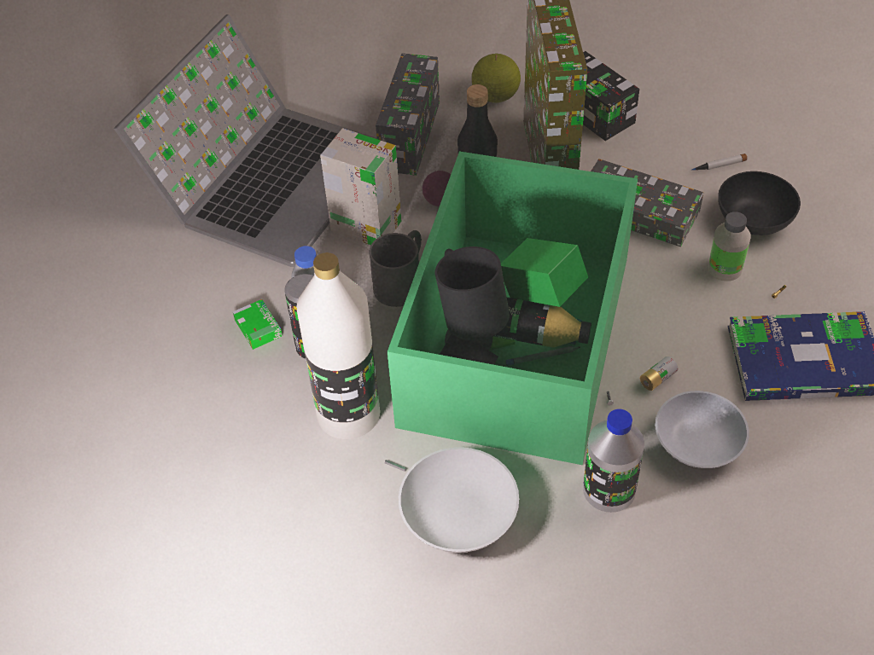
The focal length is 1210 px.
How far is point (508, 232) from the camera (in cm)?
185.1
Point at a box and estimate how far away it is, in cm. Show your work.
Position in the image: (544, 271)
Endpoints: (501, 266), (587, 278)
Apparent size = sqrt((587 - 501)^2 + (278 - 266)^2) = 87 px
Actual size ≈ 11.7 cm
Distance from the camera = focal length * actual size / apparent size = 1210 * 11.7 / 87 = 162.7 cm
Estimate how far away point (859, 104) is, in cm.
205.4
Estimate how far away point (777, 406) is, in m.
1.67
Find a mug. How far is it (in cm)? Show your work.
Position in the image: (476, 304)
Endpoints: (464, 247), (480, 339)
Apparent size = sqrt((480 - 464)^2 + (339 - 247)^2) = 93 px
Actual size ≈ 12.5 cm
Distance from the camera = focal length * actual size / apparent size = 1210 * 12.5 / 93 = 162.6 cm
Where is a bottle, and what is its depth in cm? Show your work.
Position in the image: (543, 325)
Endpoints: (539, 345), (547, 304)
Apparent size = sqrt((547 - 539)^2 + (345 - 304)^2) = 42 px
Actual size ≈ 5.6 cm
Distance from the camera = focal length * actual size / apparent size = 1210 * 5.6 / 42 = 161.3 cm
